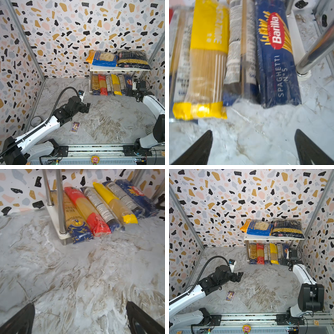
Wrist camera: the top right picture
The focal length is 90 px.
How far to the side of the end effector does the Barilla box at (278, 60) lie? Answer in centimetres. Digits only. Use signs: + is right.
5

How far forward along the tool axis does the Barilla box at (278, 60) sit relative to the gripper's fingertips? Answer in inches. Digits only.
4

